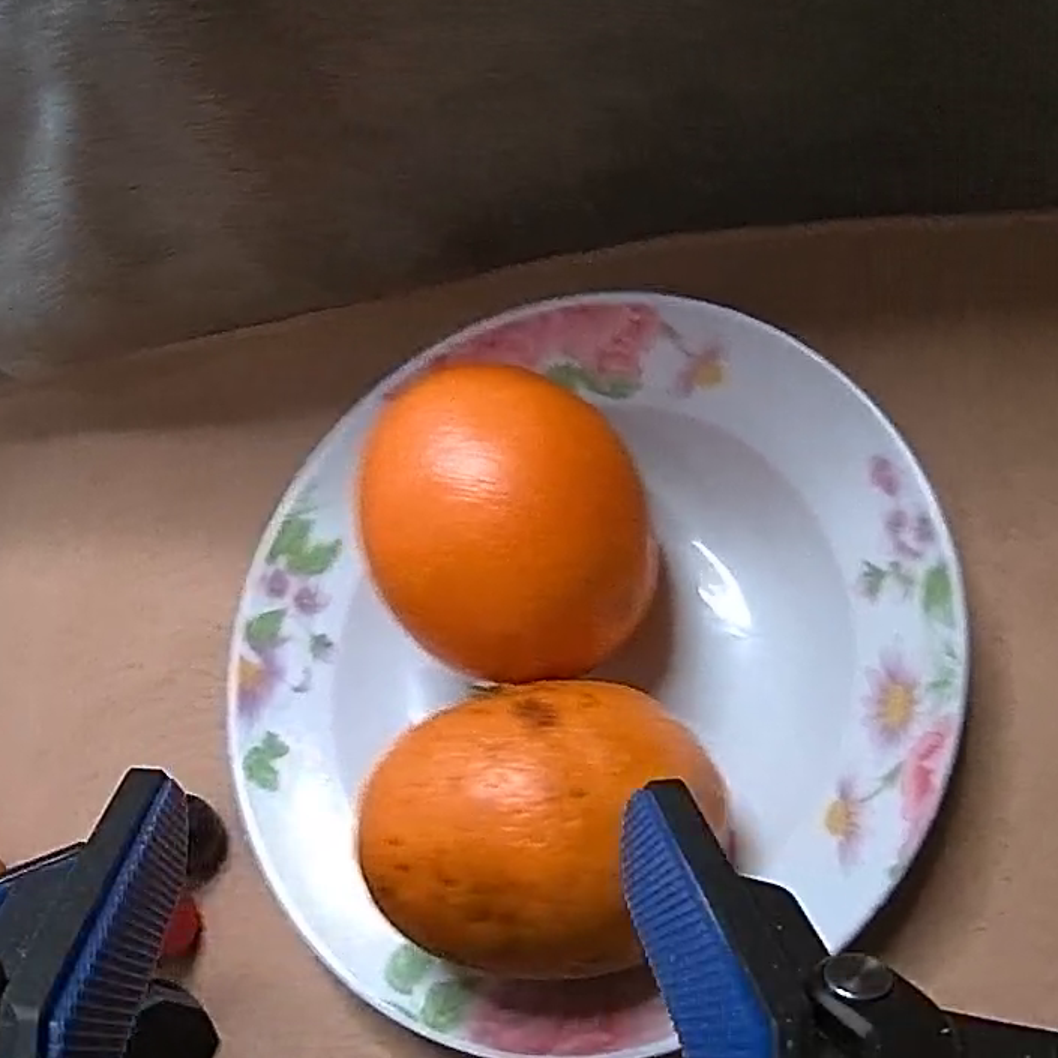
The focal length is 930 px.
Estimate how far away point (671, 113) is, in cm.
18.3
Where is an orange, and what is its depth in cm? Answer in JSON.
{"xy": [503, 509], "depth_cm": 18.0}
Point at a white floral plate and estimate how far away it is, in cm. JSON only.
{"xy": [803, 637], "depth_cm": 18.9}
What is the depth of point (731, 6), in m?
0.15
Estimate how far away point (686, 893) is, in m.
0.09
